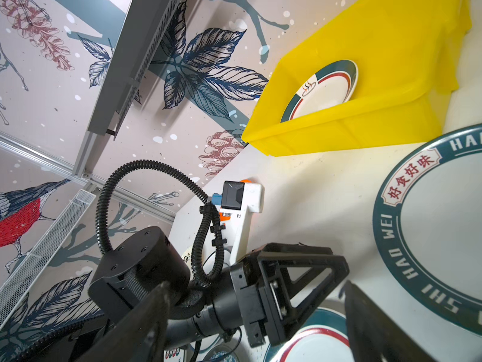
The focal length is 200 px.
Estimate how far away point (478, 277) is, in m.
0.17
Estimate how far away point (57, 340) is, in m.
0.21
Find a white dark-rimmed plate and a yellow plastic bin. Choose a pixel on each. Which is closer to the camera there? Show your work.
White dark-rimmed plate: pixel (459, 217), depth ≈ 19.9 cm
Yellow plastic bin: pixel (401, 39), depth ≈ 36.2 cm
Comparison: 19.9 < 36.2
Closer: white dark-rimmed plate
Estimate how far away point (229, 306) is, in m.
0.20
